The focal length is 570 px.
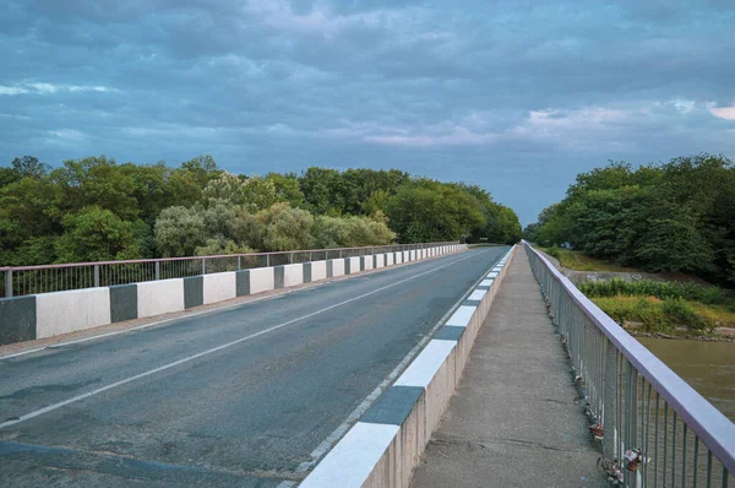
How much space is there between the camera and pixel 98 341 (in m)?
9.68

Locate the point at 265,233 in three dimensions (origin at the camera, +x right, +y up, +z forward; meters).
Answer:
(-8.93, 0.91, 49.53)

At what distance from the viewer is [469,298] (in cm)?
1135

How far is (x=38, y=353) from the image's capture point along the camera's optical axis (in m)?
8.65

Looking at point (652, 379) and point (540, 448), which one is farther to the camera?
point (540, 448)

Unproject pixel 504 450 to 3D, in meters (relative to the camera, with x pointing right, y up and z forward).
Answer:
(1.12, -1.70, 4.67)

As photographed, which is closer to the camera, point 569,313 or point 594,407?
point 594,407

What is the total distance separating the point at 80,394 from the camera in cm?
635

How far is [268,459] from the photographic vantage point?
14.8ft

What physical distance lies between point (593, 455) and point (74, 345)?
817 cm

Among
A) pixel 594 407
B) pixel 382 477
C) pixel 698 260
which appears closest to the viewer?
pixel 382 477

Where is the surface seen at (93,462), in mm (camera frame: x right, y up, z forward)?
(-2118, -1692, 4391)

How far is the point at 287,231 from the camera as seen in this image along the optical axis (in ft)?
160

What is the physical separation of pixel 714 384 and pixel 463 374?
71.6 feet

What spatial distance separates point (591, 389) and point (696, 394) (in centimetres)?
361

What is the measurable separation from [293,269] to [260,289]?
2.97 meters

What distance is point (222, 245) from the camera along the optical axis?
47719mm

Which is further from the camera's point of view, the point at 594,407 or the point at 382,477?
the point at 594,407

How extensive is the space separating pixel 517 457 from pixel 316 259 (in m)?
22.1

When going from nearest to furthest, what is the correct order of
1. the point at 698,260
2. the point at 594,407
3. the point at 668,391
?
the point at 668,391
the point at 594,407
the point at 698,260

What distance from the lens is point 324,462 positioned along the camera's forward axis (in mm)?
3105

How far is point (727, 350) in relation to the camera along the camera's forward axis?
3619 cm

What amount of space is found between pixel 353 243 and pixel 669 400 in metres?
56.6
